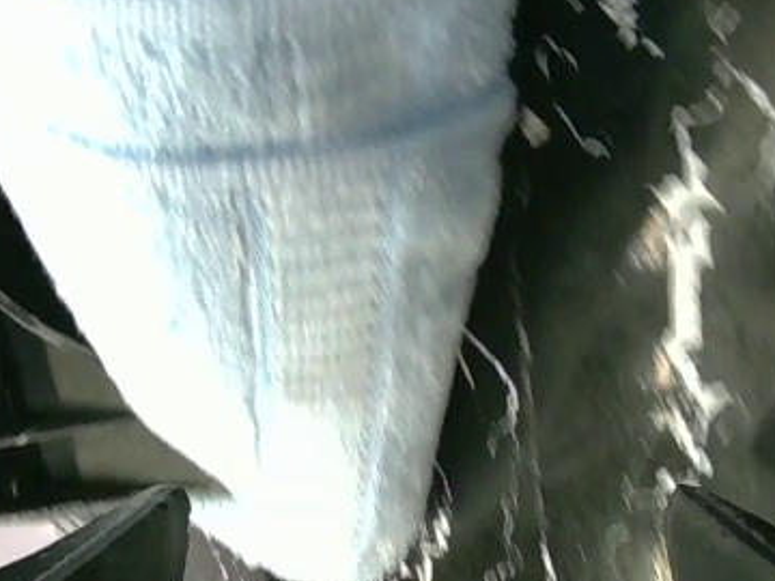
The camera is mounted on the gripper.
how far r the fingers from the cloth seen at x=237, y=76
Measure in centimetres. Round it. Tell me briefly.

roughly 8 centimeters

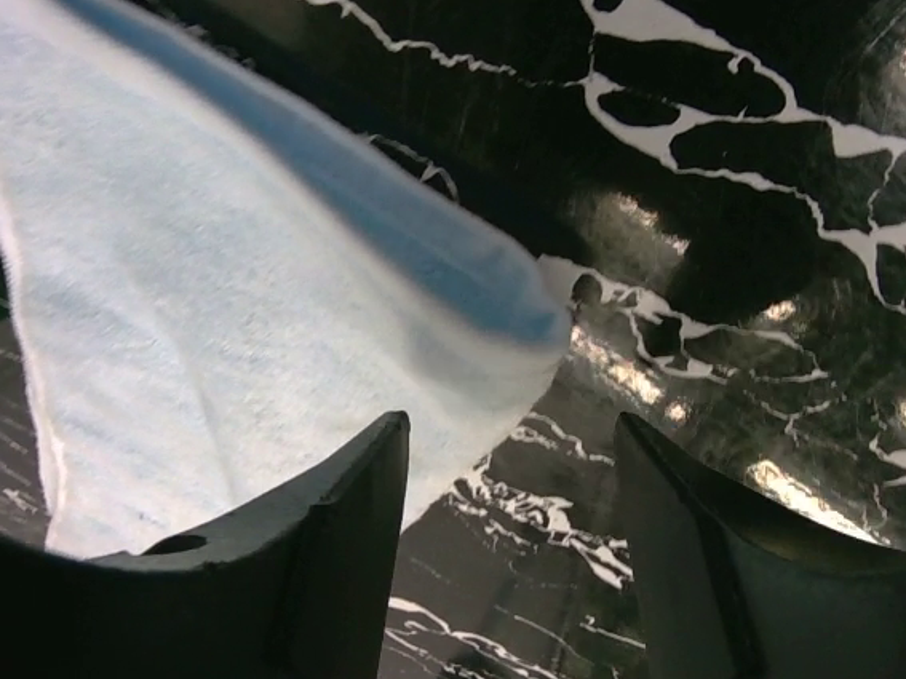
how far r the fingers from the towel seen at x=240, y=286
Measure in centimetres. Round it. Tell me briefly.

roughly 9 centimeters

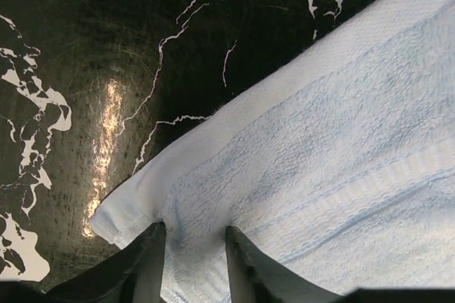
how far r the fingers from the towel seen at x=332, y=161
Measure in centimetres. Round it. Tell me briefly.

roughly 7 centimeters

